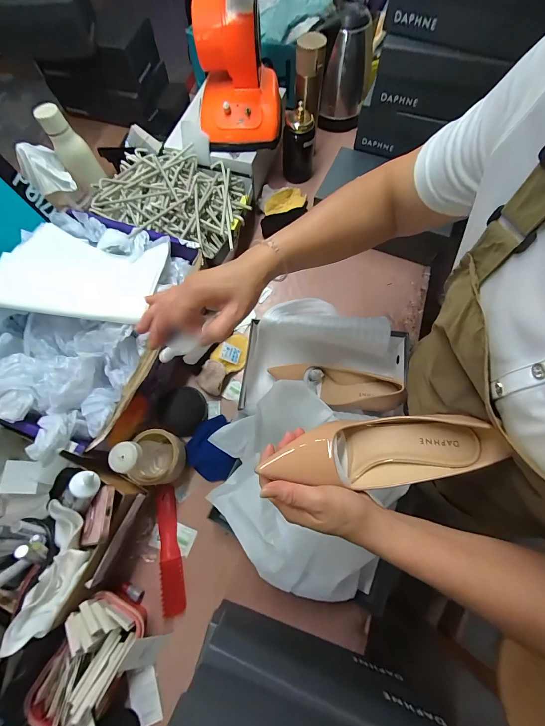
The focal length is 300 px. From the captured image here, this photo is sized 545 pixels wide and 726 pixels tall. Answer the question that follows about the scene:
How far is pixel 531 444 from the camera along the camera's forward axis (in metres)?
0.23

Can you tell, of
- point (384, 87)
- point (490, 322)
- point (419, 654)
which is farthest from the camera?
point (419, 654)

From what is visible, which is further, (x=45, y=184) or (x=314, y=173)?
(x=314, y=173)

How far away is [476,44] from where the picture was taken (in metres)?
0.48

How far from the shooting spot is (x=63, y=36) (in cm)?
65.9

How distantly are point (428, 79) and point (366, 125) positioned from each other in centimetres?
13.3

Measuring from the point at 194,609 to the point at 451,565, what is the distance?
42.4cm

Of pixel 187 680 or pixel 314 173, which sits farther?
pixel 314 173

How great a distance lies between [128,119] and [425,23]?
2.759 feet

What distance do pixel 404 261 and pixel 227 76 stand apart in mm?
594

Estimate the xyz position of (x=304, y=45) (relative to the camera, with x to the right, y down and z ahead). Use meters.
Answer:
(0.070, -0.689, 0.643)

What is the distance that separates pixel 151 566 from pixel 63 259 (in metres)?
0.55

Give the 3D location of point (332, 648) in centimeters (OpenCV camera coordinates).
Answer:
(9.1, 43.3, 45.0)

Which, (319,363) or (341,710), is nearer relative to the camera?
(341,710)

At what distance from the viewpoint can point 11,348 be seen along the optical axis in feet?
1.53

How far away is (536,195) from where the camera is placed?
20.6cm

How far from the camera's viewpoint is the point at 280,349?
59.7 centimetres

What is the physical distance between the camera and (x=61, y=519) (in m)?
0.45

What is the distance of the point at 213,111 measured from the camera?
65.5cm

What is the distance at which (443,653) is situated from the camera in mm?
1048

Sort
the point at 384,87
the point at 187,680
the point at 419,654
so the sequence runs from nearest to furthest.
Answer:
the point at 187,680
the point at 384,87
the point at 419,654

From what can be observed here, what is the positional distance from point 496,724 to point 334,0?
218.7 centimetres

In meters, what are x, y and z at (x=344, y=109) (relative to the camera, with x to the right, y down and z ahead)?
(0.214, -0.747, 0.874)
